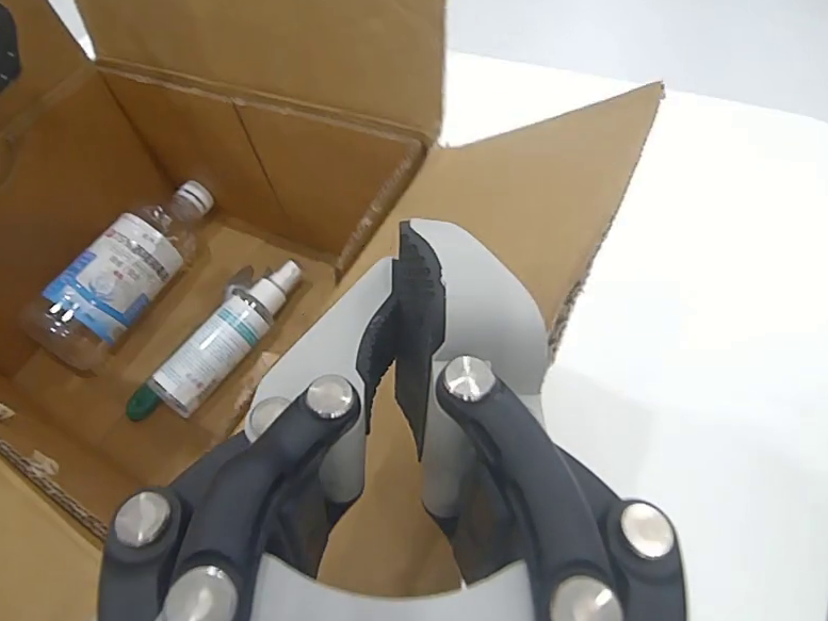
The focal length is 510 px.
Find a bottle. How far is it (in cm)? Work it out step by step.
Position in the image: (90, 306)
Edges: (49, 350), (208, 191)
Size in pixels = √((208 - 49)² + (350 - 191)²) = 225 px
Physical size ≈ 17.7 cm
Depth = focal length × physical size / size in pixels = 510 × 17.7 / 225 = 40.1 cm
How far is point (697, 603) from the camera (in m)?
0.28
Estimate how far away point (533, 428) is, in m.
0.08
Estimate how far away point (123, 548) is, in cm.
6.2
